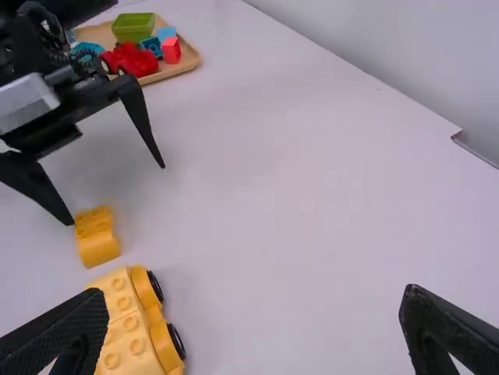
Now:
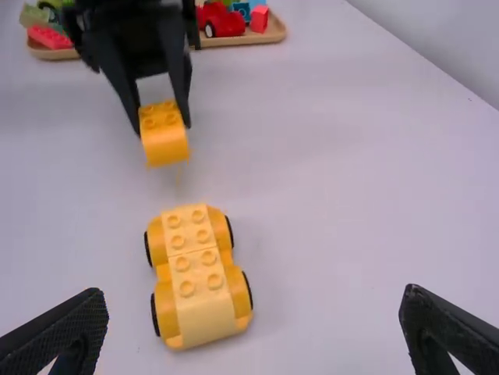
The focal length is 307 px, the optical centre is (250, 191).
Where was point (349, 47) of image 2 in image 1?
[263, 60]
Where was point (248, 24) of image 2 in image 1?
[161, 58]
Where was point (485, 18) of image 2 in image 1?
[373, 15]
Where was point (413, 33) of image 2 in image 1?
[321, 33]
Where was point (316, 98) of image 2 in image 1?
[234, 123]
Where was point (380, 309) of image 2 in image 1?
[306, 324]
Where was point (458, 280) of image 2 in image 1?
[373, 277]
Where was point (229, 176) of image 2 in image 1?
[156, 225]
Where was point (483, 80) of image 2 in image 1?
[386, 70]
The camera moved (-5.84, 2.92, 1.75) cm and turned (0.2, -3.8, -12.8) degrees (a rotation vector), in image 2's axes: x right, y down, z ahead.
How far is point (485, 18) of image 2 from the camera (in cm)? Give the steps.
In image 1: (373, 15)
Lens distortion: small
With the camera's turn undone = (373, 15) rotated by (-0.2, 3.8, 12.8) degrees = (434, 45)
Parallax in x = 434 - 485 = -51 px
Pixels from centre = 434 - 250 = 184 px
Depth = (focal length × move right - pixels from centre × move ahead) / parallax = (307 × (-5.84) - 184 × 1.75) / (-51) = (-1792.88 - 322) / (-51) = -2114.88 / (-51) = 41.5 cm
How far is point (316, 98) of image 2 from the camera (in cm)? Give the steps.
In image 1: (234, 123)
Lens distortion: small
With the camera's turn undone = (234, 123) rotated by (-0.2, 3.8, 12.8) degrees = (270, 125)
Parallax in x = 270 - 316 = -46 px
Pixels from centre = 270 - 250 = 20 px
Depth = (focal length × move right - pixels from centre × move ahead) / parallax = (307 × (-5.84) - 20 × 1.75) / (-46) = (-1792.88 - 35) / (-46) = -1827.88 / (-46) = 39.7 cm
